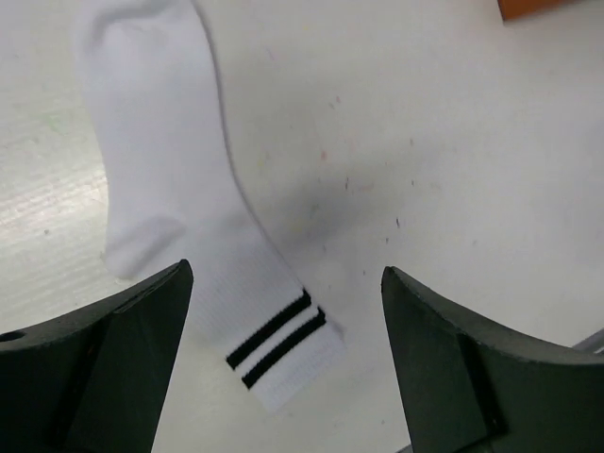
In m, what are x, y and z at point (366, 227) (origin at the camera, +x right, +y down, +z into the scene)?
(0.050, -0.001, 0.281)

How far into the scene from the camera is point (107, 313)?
0.298 ft

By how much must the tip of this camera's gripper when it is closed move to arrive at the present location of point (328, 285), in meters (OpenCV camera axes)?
(0.027, 0.025, 0.127)

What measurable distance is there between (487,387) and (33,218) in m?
0.25

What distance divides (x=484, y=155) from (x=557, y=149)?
7.7 centimetres

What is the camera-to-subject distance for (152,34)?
0.23 meters

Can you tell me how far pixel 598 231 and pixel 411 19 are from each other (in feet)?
0.86

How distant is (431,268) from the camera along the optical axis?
11.75 inches

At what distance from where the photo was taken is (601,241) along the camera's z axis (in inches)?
13.52

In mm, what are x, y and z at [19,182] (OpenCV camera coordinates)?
(-169, -28, 219)

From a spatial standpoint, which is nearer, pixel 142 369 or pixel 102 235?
pixel 142 369

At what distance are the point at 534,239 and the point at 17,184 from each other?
39.2 cm

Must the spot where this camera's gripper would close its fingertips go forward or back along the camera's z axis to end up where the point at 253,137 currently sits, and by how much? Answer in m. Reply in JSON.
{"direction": "forward", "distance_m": 0.104}

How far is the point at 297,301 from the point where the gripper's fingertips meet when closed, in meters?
0.13

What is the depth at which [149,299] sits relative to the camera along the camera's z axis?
108 mm

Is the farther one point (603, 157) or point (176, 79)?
point (603, 157)

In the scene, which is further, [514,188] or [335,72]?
[514,188]

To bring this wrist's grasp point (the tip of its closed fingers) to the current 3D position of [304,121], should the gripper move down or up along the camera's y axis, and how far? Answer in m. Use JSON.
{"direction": "up", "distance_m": 0.094}

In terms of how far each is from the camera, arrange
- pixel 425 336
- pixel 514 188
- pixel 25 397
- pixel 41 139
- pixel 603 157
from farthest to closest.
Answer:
pixel 603 157, pixel 514 188, pixel 41 139, pixel 425 336, pixel 25 397

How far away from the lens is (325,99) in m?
0.27

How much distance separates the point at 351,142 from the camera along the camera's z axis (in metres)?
0.27

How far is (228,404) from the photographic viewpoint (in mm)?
264

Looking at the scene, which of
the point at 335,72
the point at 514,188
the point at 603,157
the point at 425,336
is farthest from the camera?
the point at 603,157

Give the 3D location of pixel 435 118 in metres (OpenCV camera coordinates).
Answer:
(0.106, -0.087, 0.289)

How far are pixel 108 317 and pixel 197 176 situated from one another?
0.17 metres

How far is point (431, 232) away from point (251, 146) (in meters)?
0.16

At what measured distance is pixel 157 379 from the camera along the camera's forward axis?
0.374ft
